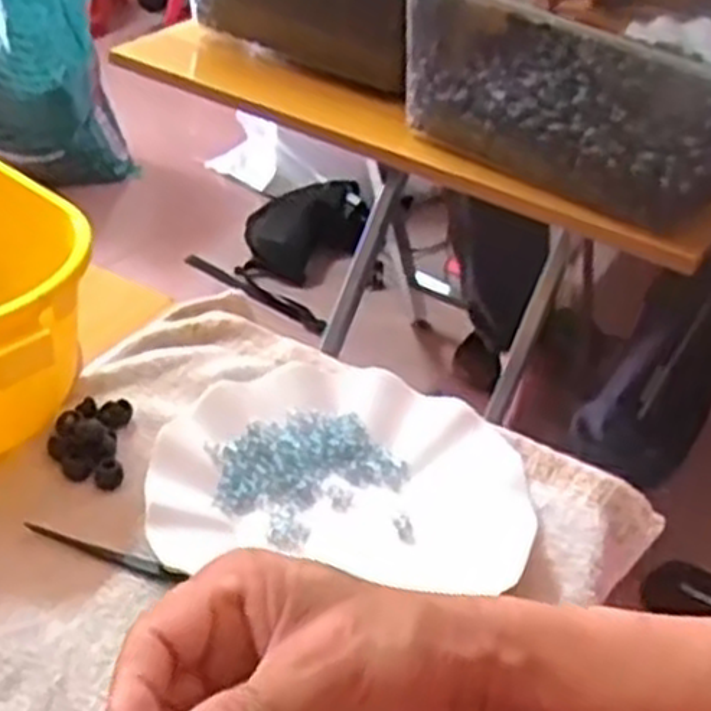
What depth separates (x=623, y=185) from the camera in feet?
2.733

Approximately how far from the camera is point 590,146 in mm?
829

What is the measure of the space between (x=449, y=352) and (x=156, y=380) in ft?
3.259

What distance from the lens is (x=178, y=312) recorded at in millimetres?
653

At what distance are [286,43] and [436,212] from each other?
0.455 metres

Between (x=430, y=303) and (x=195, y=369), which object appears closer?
(x=195, y=369)

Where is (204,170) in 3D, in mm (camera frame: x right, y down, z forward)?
(-290, -354, 1962)

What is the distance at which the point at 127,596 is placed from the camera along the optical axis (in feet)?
1.542

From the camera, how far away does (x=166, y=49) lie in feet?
3.372

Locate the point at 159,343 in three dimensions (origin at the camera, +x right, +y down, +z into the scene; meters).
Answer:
(-0.118, -0.007, 0.618)

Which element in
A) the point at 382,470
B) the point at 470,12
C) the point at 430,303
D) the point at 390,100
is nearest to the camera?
the point at 382,470

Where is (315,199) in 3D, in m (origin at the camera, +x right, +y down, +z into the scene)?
(-0.064, -0.245, 1.624)

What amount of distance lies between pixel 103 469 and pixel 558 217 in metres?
0.494

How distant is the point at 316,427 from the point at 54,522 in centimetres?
14.5

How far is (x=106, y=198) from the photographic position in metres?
1.871

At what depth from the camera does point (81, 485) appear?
522mm

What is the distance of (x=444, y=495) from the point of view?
53.8 cm

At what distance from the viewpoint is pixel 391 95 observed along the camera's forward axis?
0.982 meters

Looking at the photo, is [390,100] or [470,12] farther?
[390,100]

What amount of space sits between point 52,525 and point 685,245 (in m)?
0.551

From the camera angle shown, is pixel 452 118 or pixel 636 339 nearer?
pixel 452 118

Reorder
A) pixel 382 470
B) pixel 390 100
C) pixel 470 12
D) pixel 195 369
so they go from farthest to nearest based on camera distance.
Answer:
1. pixel 390 100
2. pixel 470 12
3. pixel 195 369
4. pixel 382 470

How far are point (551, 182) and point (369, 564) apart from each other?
46.3cm
